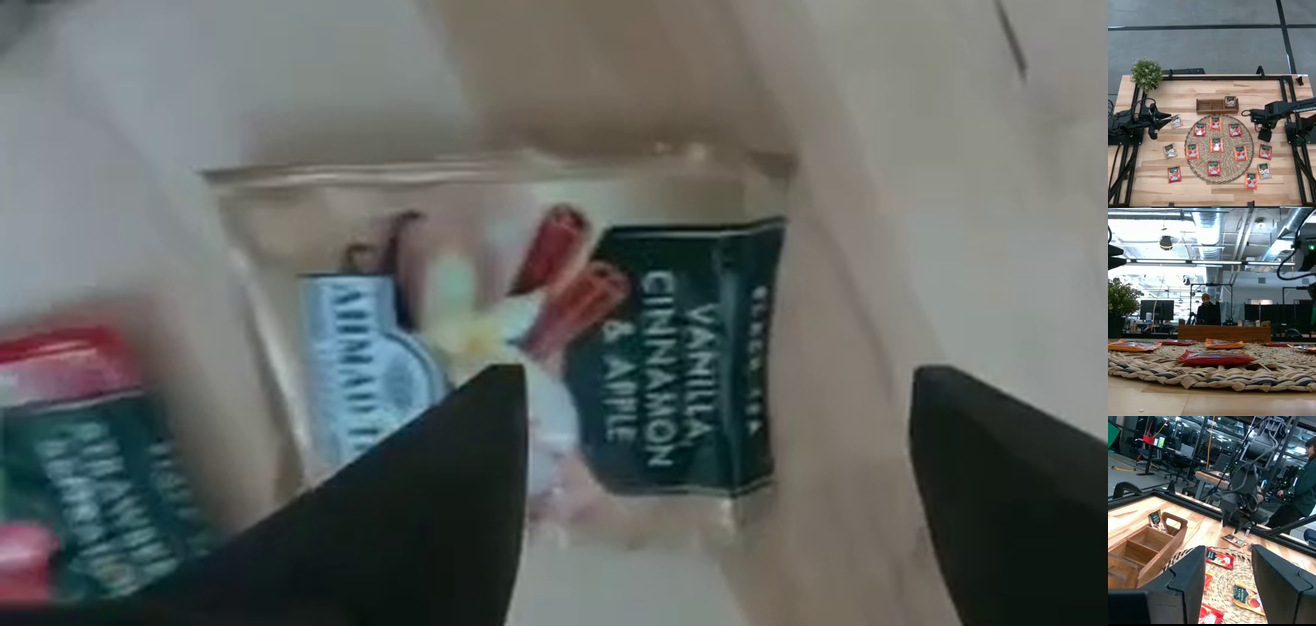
**Measure the spot at (1048, 25) to the spot at (923, 244), straight line. (Unit: centimetres) Round it. Leave out the unit.**
3

**Measure the spot at (890, 621) to the pale tea sachet located at (686, 363), straight line. (Unit: centimetres) Round it. Leave out the unit.**
6

**Measure the spot at (244, 239) to the spot at (1002, 336), straight line. (Unit: centimetres) Round it. Leave out the unit.**
11

**Measure the spot at (973, 543) to the spot at (75, 94), straight line. (Unit: centimetres) Round it. Leave out the unit.**
12

**Between the spot at (1048, 25) and the pale tea sachet located at (686, 363), which is at greater depth?**
pale tea sachet located at (686, 363)

**Estimate the distance from the camera to the spot at (923, 244). (Unit: centimetres) Round it. Leave out the unit.**
13

